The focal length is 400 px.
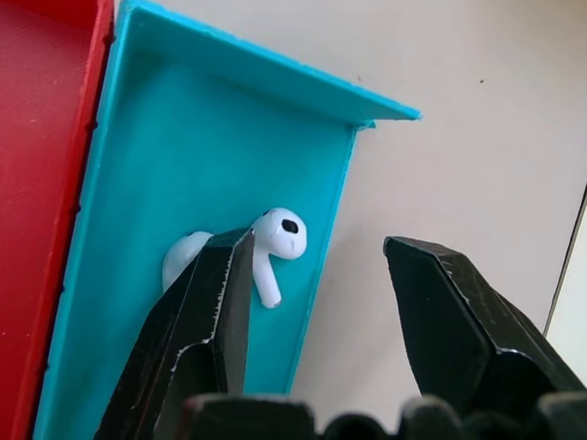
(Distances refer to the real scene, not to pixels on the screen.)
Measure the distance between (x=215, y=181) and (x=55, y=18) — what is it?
0.051 meters

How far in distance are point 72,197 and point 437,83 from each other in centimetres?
12.0

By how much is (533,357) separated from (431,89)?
0.101 meters

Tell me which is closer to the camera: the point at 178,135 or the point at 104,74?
the point at 104,74

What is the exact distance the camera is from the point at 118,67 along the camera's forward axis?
7.0 centimetres

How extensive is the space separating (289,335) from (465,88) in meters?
0.107

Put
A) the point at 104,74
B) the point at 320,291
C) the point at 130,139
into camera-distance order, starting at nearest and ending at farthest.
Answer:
the point at 104,74, the point at 130,139, the point at 320,291

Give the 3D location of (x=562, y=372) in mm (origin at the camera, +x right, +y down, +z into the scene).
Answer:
(41, 24, 60)

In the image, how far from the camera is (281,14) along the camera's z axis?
10.9 cm

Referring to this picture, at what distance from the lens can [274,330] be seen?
12.1 cm

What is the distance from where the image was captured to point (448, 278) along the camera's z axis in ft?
0.240

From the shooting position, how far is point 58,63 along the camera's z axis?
0.088 metres

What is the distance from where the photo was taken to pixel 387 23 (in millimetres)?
124

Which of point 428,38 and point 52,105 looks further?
point 428,38

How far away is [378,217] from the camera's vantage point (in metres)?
0.133

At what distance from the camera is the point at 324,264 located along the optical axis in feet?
0.416

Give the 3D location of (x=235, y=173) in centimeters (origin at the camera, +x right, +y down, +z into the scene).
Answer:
(-1.6, -1.3, 11.0)
